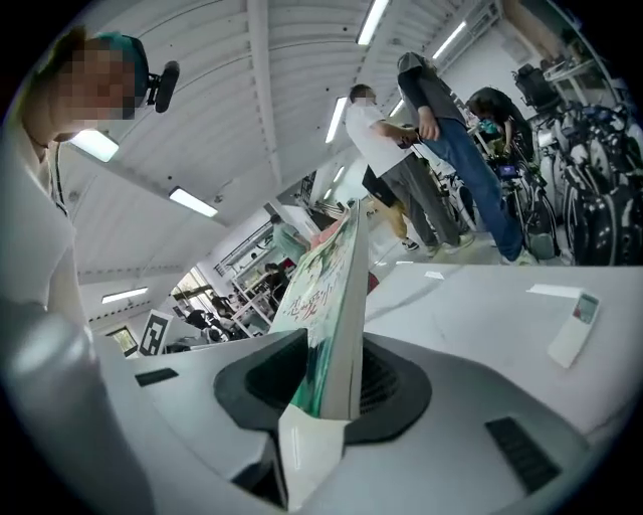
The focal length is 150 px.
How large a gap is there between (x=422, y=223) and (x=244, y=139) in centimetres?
290.7

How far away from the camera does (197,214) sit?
2.639m

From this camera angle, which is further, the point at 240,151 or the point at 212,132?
the point at 240,151

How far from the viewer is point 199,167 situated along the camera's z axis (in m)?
1.823

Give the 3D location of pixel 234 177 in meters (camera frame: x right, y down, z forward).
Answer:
(-1.840, -1.664, 2.704)

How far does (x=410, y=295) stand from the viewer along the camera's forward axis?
0.566 meters

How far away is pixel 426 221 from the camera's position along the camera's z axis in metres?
1.264

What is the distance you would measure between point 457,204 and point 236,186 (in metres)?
3.872

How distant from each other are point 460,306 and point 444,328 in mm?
86

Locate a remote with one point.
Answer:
(573,326)

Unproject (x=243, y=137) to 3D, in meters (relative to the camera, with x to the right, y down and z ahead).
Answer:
(-1.314, -1.989, 1.969)

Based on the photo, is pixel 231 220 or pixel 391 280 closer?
pixel 391 280

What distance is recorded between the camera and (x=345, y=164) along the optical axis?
5200 millimetres

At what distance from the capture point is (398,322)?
0.498 metres

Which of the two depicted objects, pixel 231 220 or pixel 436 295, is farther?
pixel 231 220

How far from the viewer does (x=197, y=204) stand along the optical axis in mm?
2012

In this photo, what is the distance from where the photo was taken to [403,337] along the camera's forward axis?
428mm

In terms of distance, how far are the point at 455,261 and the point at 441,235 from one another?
9.75 inches
